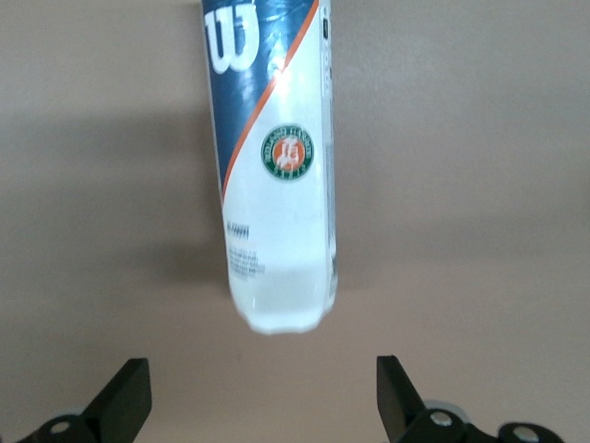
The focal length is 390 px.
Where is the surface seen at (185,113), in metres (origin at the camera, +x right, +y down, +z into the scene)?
(-0.076, -0.076, 0.268)

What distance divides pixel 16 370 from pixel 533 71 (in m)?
0.471

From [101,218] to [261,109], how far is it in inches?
6.40

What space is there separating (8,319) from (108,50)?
0.230m

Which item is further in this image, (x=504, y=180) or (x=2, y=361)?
(x=2, y=361)

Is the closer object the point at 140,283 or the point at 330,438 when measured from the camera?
the point at 140,283

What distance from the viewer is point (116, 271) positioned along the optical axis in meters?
0.301

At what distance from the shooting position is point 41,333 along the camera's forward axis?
0.313 metres

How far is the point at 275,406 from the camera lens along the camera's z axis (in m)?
0.346

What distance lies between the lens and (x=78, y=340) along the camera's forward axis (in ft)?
1.040

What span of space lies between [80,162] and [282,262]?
6.62 inches

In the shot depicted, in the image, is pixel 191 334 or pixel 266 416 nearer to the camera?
pixel 191 334

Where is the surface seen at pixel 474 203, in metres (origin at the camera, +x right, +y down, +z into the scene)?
(0.138, -0.014, 0.298)

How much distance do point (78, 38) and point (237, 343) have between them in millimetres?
255

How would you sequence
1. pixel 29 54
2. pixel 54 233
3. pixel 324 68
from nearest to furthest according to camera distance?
pixel 324 68 < pixel 29 54 < pixel 54 233

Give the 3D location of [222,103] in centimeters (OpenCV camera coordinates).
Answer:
(-4.0, -6.5, 21.2)

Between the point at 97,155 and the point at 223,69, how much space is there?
12.9 centimetres

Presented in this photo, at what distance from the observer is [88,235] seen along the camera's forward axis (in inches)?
11.45

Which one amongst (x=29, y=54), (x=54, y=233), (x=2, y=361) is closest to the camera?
(x=29, y=54)

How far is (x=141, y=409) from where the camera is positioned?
138 mm

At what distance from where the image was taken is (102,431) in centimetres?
11.1

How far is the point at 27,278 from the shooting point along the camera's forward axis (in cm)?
29.9

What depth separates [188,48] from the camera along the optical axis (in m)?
0.256
